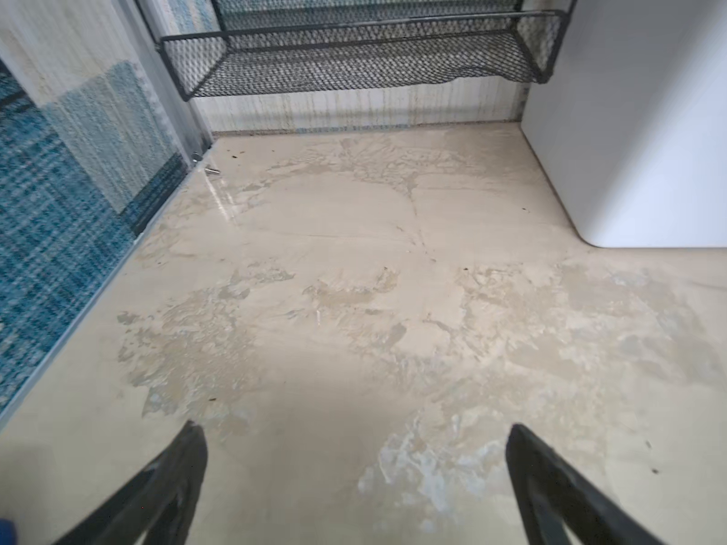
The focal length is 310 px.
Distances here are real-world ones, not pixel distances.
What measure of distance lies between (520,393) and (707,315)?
134 millimetres

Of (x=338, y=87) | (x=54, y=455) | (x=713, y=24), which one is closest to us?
(x=713, y=24)

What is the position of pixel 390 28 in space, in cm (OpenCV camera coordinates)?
(2.9, -24.9, 32.5)

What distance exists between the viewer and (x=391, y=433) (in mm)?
166

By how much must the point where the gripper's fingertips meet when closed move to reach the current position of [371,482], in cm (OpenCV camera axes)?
(0.7, 4.9, 5.8)

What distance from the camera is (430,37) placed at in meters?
0.325

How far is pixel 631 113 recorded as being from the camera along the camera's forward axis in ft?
0.603

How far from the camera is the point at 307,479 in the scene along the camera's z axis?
15.6 cm

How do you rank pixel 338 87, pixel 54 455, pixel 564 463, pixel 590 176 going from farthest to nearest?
pixel 338 87 → pixel 590 176 → pixel 54 455 → pixel 564 463

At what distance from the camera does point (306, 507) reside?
149mm

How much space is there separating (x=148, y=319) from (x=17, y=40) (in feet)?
0.795

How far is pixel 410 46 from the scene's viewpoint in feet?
1.081

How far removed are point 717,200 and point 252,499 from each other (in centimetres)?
31.5

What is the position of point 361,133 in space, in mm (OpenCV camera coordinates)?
(-4, -166, 381)

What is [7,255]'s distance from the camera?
0.769ft

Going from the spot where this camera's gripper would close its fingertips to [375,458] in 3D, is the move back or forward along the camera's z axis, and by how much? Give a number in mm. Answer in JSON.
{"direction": "forward", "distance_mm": 64}

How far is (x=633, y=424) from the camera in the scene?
0.531 feet

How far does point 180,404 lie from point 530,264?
0.254 m

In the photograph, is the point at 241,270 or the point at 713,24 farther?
the point at 241,270

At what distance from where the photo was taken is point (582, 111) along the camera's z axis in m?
0.230

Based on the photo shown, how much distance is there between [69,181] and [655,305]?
48.6 centimetres

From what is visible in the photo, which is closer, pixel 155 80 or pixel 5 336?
pixel 5 336

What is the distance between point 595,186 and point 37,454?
386 mm

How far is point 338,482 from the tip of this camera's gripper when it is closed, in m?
0.078

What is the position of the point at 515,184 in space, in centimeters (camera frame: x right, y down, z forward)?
(14.4, -7.9, 29.2)

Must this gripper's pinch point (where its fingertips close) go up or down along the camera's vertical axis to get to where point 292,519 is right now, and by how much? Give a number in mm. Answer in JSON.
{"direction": "down", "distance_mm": 61}

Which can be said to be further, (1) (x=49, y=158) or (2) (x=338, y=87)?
(2) (x=338, y=87)
